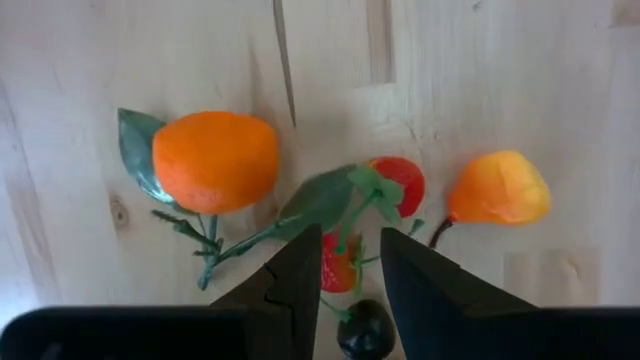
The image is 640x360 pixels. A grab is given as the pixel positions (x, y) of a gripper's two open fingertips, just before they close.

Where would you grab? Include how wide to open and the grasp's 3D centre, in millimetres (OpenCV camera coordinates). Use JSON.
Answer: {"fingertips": [[455, 247], [511, 123]], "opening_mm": 56, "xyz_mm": [66, 2, 133]}

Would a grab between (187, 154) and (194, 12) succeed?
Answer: No

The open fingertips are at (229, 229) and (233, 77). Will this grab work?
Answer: Yes

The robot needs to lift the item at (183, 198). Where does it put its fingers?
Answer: [[204, 83], [254, 222]]

